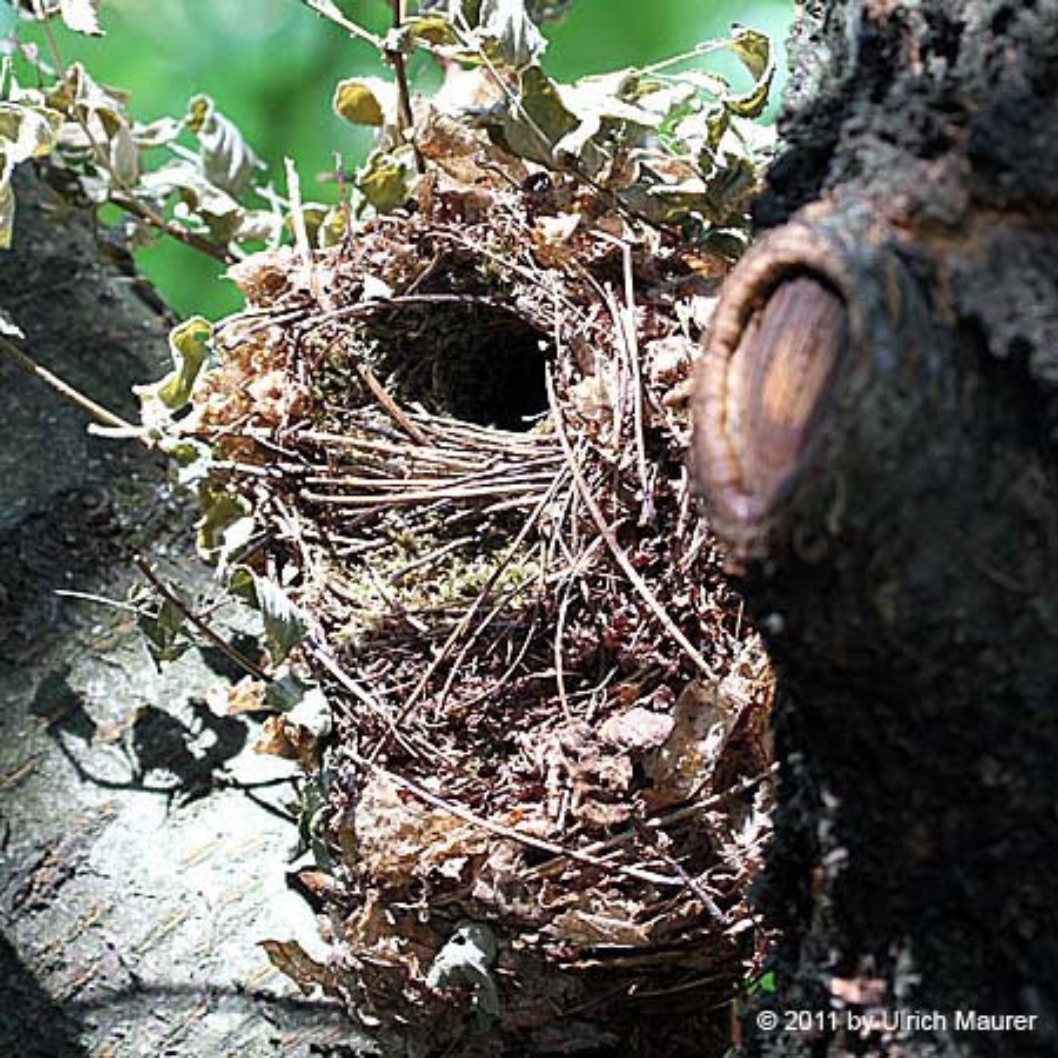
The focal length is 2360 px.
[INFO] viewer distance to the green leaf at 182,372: 0.531 m
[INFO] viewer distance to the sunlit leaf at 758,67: 0.518 m
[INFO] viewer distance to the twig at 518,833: 0.459 m
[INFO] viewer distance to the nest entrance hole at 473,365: 0.546 m
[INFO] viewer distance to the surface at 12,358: 0.564 m
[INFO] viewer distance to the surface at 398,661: 0.490 m
